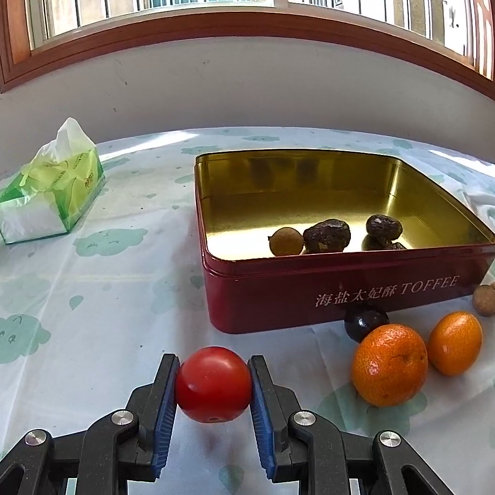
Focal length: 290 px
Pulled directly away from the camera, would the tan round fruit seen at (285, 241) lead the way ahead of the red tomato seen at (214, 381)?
yes
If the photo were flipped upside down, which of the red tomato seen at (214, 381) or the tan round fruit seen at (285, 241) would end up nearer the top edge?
the red tomato
